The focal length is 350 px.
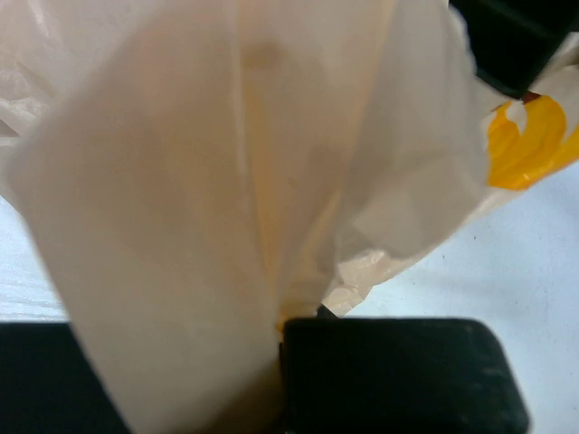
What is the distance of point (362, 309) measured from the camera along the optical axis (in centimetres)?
23.2

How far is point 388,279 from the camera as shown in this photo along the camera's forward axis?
0.24 meters

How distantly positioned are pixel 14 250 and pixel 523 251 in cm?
36.6

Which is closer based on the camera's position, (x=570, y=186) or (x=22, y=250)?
(x=22, y=250)

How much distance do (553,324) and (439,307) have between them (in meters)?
0.15

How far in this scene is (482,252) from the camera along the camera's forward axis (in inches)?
11.30

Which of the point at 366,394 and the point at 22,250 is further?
the point at 22,250

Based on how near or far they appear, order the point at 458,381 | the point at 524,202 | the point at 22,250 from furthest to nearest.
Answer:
the point at 524,202 > the point at 22,250 > the point at 458,381

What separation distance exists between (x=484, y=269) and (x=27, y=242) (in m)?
0.31

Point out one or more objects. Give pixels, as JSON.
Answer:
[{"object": "bag", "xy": [227, 181]}]

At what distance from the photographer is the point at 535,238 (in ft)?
1.05

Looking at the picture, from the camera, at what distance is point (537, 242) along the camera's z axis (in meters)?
0.32

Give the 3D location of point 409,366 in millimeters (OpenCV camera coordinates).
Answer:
(16, 19, 45)

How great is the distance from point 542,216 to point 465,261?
0.379ft

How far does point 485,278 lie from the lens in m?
0.29

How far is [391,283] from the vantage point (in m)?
0.24

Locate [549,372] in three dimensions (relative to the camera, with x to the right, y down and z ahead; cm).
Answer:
(24.0, 13.6, 31.8)

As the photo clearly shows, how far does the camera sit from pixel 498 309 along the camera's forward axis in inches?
11.49
